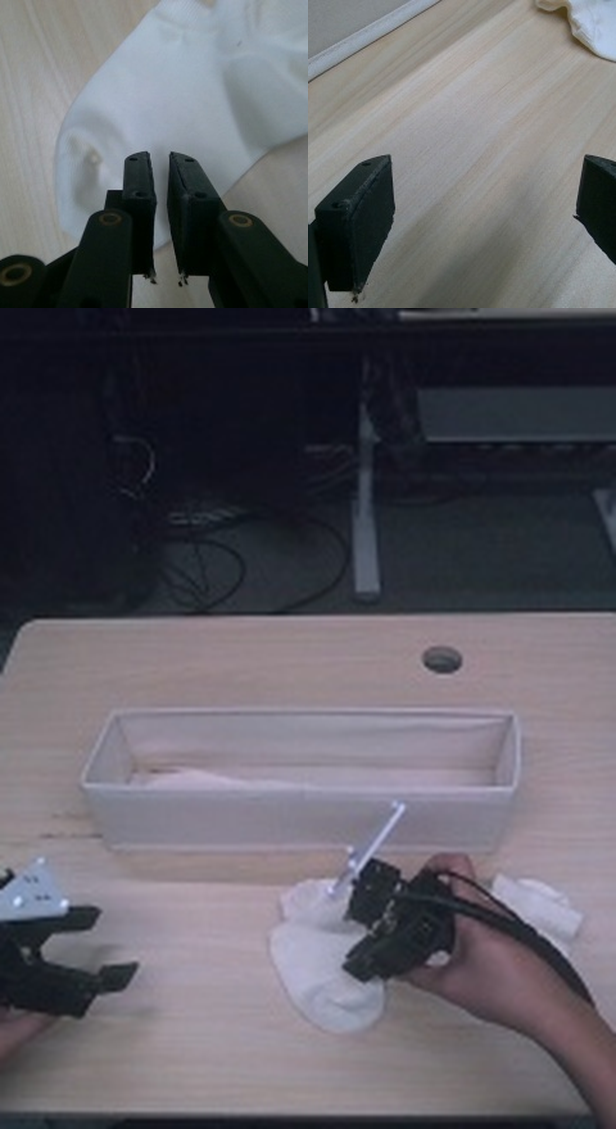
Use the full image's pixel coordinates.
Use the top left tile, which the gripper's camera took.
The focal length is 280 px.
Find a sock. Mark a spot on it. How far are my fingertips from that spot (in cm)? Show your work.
Where the fingertips would meet: at (152, 170), depth: about 11.2 cm
Sock: at (217, 102), depth: about 12.7 cm
Forward = object depth - fingertip depth = 12.7 - 11.2 = 1.5 cm
Right of the fingertips: about 3.1 cm
Down from the fingertips: about -3.0 cm
Distance = sqrt(forward^2 + right^2 + down^2) = sqrt(1.5^2 + 3.1^2 + (-3.0)^2) = 4.6 cm
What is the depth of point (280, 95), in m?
0.122
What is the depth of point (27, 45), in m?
0.150
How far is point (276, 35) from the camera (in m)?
0.126
